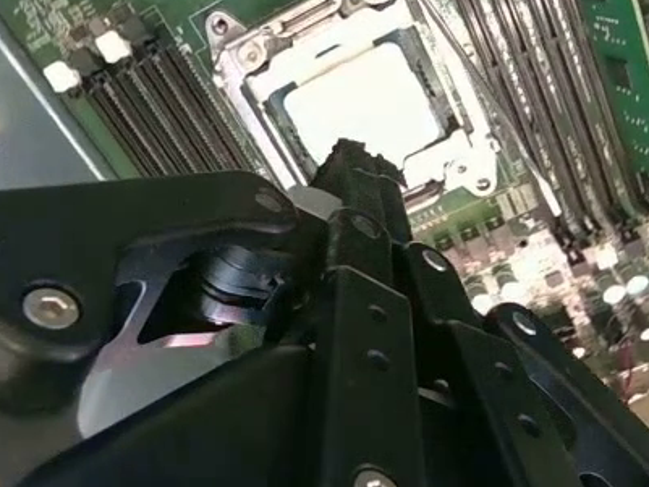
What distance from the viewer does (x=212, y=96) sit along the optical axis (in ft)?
0.718

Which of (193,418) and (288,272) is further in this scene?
(288,272)

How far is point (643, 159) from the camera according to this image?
215 mm

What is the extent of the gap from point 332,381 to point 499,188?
0.178 meters

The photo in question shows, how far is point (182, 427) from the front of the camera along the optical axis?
0.222 ft

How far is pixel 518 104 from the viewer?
21.8 cm

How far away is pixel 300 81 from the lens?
8.28 inches

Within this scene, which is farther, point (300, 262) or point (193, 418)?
point (300, 262)

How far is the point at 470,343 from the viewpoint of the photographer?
0.098m

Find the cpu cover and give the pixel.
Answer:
(250, 73)

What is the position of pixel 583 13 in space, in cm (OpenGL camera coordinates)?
(8.2, 7.2, -19.9)

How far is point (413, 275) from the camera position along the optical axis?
117mm

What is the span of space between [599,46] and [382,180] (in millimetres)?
102

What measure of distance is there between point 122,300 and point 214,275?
0.017 m

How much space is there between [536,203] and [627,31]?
0.245ft

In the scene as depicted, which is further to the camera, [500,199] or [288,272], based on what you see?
[500,199]

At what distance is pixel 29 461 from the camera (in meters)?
0.064

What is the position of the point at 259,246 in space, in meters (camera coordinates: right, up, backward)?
(-0.011, 0.000, -0.107)
